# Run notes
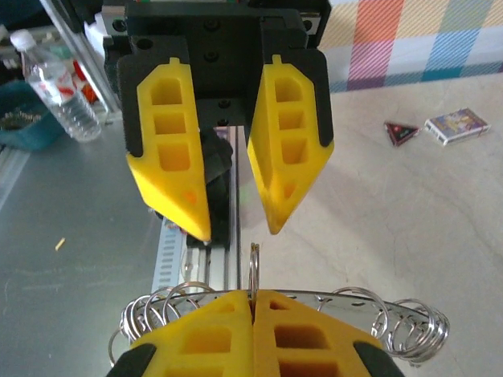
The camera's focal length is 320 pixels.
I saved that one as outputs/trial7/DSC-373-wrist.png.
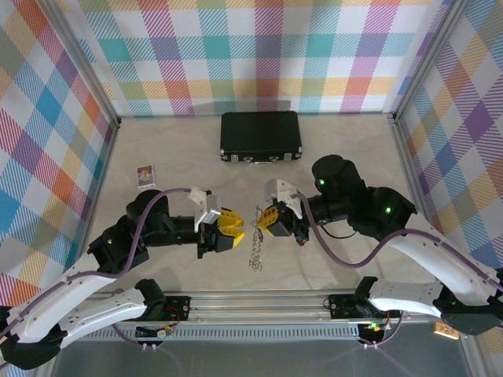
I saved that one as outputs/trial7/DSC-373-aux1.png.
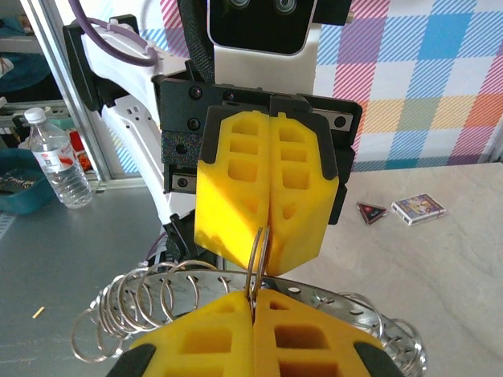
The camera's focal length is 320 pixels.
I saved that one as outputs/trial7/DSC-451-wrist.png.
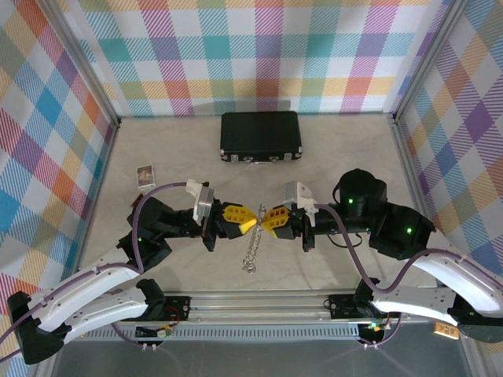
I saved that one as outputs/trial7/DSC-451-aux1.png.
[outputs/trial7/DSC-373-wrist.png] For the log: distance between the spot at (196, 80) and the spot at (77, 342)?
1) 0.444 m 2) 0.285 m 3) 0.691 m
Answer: 1)
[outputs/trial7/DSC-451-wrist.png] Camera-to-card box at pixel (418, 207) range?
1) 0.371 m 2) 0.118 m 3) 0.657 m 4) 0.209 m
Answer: 3)
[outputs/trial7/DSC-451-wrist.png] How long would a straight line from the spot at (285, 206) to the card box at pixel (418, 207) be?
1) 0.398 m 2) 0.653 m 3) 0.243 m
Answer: 2)
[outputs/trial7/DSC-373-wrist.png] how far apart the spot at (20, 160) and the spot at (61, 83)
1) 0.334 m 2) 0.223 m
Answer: 2)
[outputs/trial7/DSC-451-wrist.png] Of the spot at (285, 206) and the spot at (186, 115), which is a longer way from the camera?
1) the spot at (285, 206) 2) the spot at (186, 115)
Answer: 2)
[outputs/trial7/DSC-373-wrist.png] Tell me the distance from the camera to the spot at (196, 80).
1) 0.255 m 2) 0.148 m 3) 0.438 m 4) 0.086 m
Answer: 2)
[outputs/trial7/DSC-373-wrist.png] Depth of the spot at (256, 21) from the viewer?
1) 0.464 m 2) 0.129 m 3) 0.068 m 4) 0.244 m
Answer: 2)
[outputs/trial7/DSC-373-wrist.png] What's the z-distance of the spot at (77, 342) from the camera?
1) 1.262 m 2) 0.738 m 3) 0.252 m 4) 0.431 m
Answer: 4)
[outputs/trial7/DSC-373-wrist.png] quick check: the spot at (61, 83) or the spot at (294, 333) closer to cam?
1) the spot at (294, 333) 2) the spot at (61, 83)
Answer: 1)
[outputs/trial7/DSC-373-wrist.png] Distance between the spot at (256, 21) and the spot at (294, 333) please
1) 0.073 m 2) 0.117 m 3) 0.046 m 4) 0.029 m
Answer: 2)
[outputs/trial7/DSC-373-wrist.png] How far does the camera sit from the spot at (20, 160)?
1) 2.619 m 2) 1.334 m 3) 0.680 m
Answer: 3)
